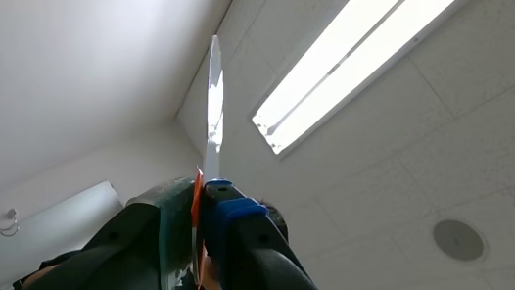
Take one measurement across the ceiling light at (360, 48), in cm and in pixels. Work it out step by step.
True size ≈ 25.2 cm
Opposite edges: (335, 19), (381, 72)
Size in the image = √((381 - 335)² + (72 - 19)²) = 70 px
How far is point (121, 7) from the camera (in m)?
1.38
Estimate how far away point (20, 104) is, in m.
1.54
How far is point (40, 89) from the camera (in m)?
1.53
